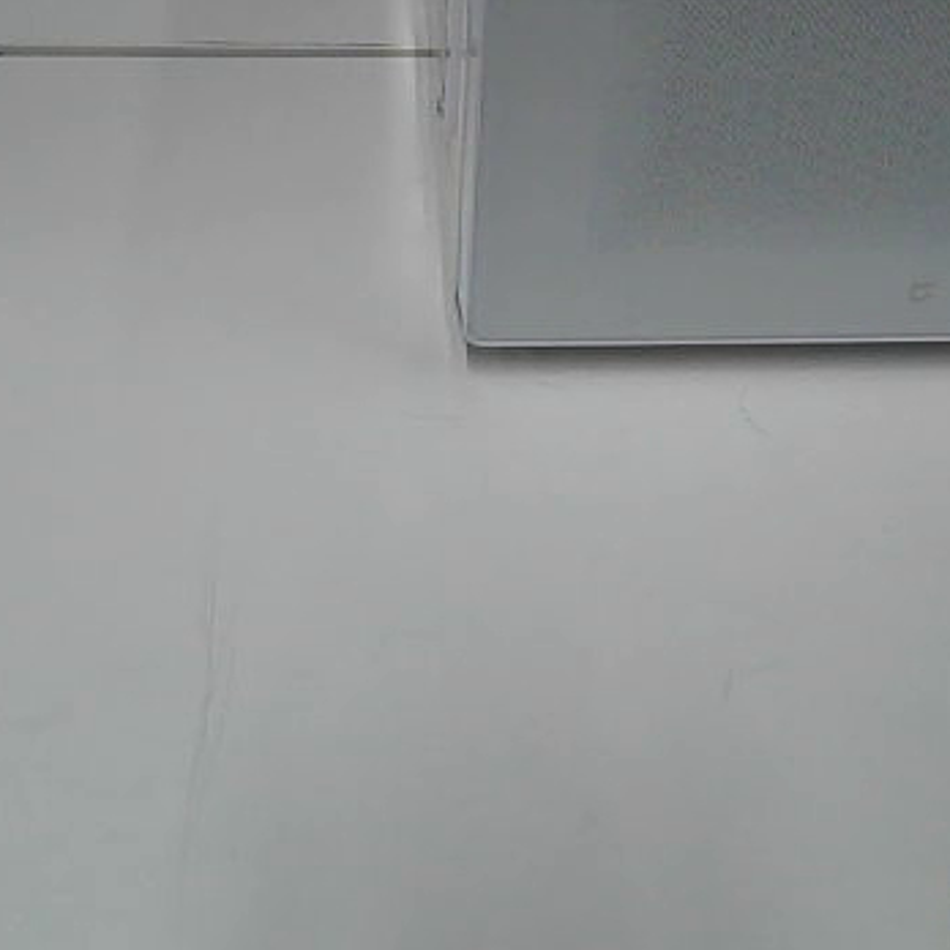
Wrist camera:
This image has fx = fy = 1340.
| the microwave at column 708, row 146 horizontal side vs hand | right |
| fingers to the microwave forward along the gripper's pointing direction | 0.39 meters |
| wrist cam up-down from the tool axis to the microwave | 0.03 meters up |
